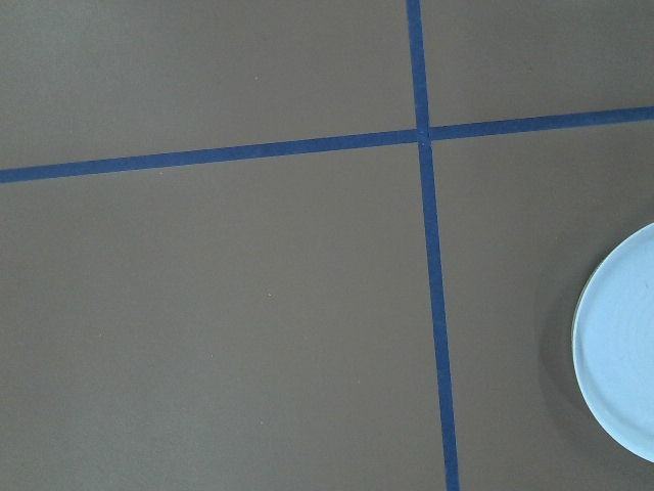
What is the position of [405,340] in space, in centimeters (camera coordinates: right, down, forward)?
(6.0, 6.5, 36.7)

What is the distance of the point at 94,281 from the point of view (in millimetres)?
374

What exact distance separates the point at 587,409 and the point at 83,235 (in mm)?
408

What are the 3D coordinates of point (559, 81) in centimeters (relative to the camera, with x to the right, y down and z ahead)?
(17.1, -12.7, 35.3)

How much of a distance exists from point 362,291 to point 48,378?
25.7 cm

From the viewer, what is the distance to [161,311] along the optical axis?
0.373 metres

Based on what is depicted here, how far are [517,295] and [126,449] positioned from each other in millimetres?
327

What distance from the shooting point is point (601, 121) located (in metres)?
0.354

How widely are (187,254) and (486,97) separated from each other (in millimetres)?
254

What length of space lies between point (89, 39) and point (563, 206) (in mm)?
378

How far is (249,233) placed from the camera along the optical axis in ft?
1.207

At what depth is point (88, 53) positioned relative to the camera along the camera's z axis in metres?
0.365

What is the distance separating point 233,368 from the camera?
1.226 ft

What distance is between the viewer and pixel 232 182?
36.6 centimetres

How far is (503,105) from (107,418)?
387 millimetres

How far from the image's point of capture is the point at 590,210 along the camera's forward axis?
0.357m

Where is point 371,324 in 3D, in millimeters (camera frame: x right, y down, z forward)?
(34, 54, 368)

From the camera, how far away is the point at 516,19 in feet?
1.155
